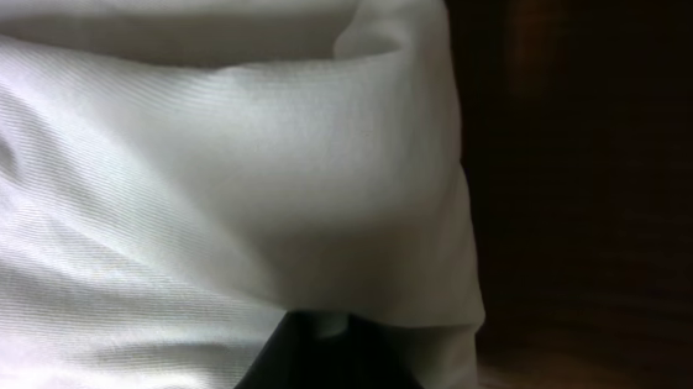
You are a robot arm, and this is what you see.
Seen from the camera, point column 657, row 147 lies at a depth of 3 inches.
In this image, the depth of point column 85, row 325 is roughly 4 inches.
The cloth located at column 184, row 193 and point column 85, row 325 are 2 inches apart.
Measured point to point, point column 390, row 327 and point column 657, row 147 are 3 inches apart.
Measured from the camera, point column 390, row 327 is 4 inches away.
